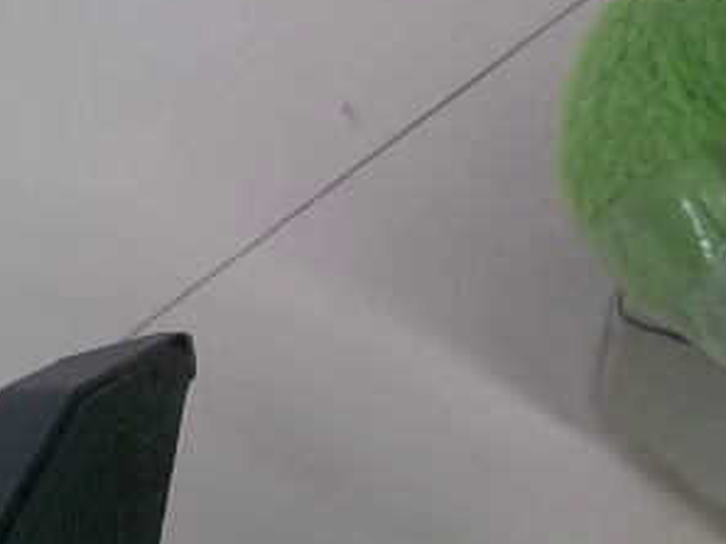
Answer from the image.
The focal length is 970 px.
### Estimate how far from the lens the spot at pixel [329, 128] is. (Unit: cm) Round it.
I'd say 33 centimeters.

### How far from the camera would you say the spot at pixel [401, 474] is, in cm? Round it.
Around 25 centimeters.

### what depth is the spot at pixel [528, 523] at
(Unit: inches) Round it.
That's 9 inches.

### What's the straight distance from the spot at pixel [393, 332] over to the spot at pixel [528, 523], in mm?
I get 69 millimeters.

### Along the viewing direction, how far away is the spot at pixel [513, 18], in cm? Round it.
Its depth is about 36 centimeters.

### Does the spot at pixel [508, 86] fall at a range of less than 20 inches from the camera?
Yes

